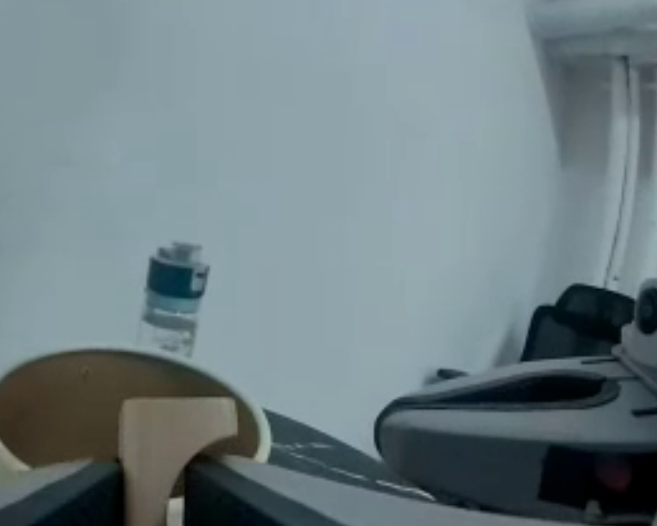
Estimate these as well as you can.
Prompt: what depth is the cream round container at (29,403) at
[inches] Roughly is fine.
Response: 8

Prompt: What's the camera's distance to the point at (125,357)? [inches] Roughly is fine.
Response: 11

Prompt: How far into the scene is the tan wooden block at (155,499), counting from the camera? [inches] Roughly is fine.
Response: 4

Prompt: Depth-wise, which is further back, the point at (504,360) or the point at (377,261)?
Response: point at (504,360)

